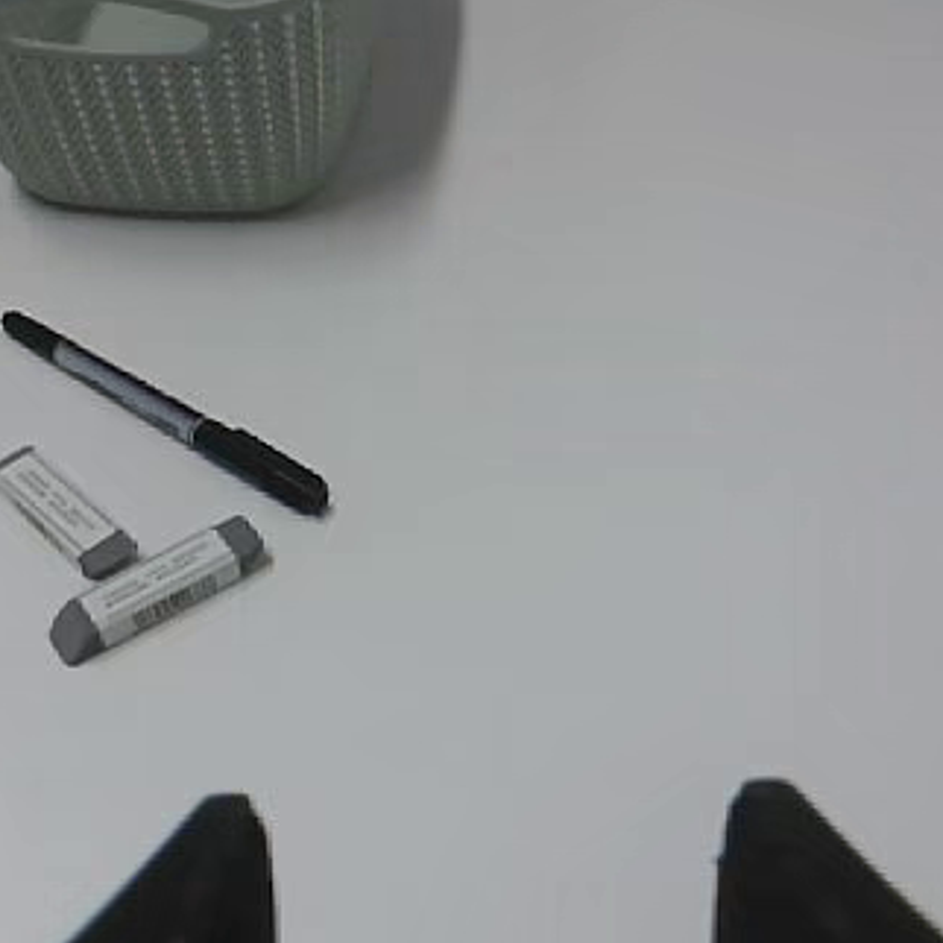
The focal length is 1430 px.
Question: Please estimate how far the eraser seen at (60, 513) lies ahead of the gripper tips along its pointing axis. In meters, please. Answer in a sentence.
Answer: The forward distance from the fingertips along the approach axis to the eraser seen at (60, 513) is 0.304 m.

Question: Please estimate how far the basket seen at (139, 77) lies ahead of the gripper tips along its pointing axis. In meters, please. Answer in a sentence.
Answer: The forward distance from the fingertips along the approach axis to the basket seen at (139, 77) is 0.400 m.

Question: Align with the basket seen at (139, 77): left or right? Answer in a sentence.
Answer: The basket seen at (139, 77) is positioned to the gripper's left.

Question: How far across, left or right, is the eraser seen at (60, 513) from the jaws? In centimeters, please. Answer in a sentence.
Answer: To line the gripper up with the eraser seen at (60, 513), it needs to move 12.7 cm left.

